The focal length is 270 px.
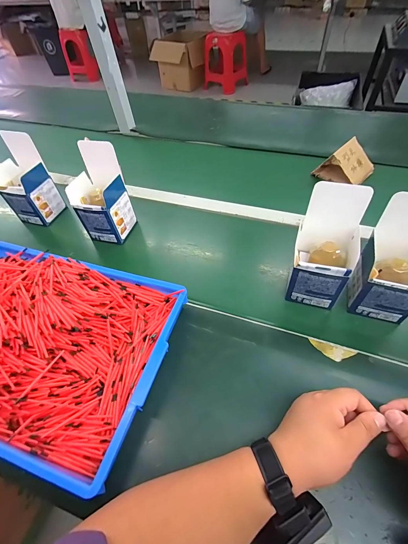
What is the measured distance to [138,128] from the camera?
2.961ft

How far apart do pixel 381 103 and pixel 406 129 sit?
0.995 metres

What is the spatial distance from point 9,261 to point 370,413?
0.626 meters

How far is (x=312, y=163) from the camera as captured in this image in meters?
0.694

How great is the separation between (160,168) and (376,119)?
91.1 cm

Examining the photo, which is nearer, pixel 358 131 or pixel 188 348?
pixel 188 348

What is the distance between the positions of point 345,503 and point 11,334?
0.484 meters

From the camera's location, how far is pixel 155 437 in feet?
1.198

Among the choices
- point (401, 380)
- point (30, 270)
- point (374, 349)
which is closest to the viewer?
point (401, 380)

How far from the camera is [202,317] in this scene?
46.7 cm

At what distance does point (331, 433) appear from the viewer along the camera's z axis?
27.6 cm

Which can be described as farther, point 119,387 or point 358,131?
point 358,131

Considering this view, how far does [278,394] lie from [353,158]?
1.873 ft

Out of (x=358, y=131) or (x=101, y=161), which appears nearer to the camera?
(x=101, y=161)

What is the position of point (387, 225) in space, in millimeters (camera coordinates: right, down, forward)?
(301, -76, 431)

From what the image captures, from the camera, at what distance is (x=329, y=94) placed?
2.036 meters

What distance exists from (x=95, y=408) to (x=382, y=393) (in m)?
0.401

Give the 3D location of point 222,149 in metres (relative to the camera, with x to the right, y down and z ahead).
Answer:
(0.054, -0.363, 0.786)

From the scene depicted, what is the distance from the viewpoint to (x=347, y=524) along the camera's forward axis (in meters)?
0.291

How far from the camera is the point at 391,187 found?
0.900m

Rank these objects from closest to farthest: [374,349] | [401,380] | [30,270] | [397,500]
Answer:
[397,500] → [401,380] → [374,349] → [30,270]

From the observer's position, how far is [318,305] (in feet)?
1.490

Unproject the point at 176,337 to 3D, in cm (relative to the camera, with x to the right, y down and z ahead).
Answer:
(-4.5, 10.8, 44.4)
